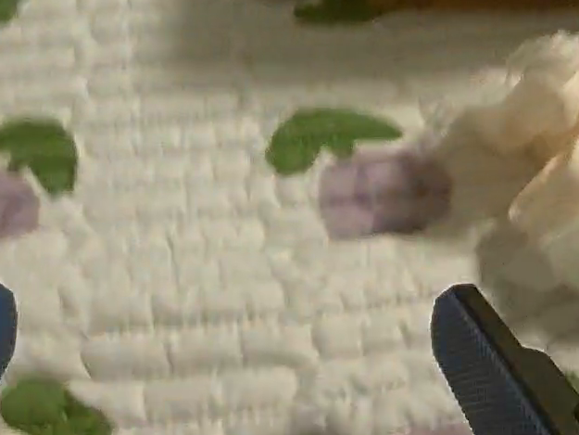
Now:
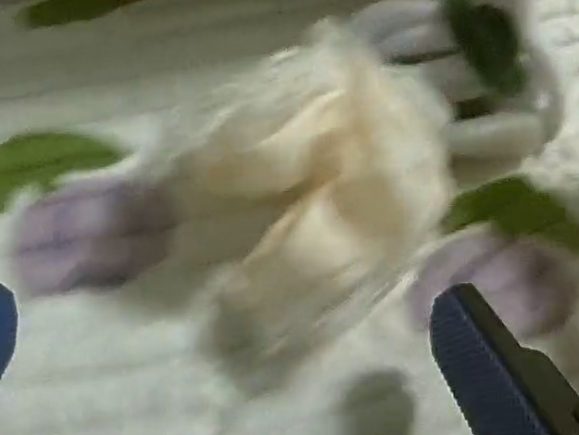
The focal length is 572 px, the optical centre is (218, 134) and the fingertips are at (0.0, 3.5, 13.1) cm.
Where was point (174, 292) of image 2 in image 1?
[460, 239]
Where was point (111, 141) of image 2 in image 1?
[388, 121]
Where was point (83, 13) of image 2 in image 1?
[349, 17]
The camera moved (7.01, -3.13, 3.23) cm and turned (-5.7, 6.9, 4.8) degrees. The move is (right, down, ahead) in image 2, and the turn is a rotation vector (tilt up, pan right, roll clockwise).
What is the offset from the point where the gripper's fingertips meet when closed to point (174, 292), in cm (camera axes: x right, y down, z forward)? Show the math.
In image 1: (460, 239)
Lens distortion: too large to triangulate
Depth ≈ 14.7 cm
Right of the camera ≈ -1.2 cm
Down from the camera ≈ 4.2 cm
Offset = (right, down, depth) - fingertips = (-1.2, 4.2, 14.7) - (0.0, 3.5, 13.1) = (-1.2, 0.7, 1.6) cm
Would the fingertips close on that exact spot? maybe
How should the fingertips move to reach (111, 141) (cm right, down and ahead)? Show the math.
In image 1: (388, 121)
Lens distortion: small
With the camera's turn undone = (388, 121) rotated by (5.7, -6.9, -4.8) degrees = (312, 54)
Disparity in x = 312 - 111 = 201 px
Pixels from centre = 312 - 218 = 94 px
Depth = (focal length * move right - pixels from centre * move ahead) / disparity = (572 * 7.01 - 94 * 3.23) / 201 = (4009.72 - 303.62) / 201 = 3706.1 / 201 = 18.4 cm
Right of the camera = (x - centre x) * depth / focal length = (111 - 218) * 18.4 / 572 = -3.4 cm
Down from the camera = (y - centre y) * depth / focal length = (141 - 134) * 18.4 / 572 = 0.2 cm
Offset = (right, down, depth) - fingertips = (-3.4, 0.2, 18.4) - (0.0, 3.5, 13.1) = (-3.4, -3.3, 5.3) cm
Would the fingertips close on that exact spot? no
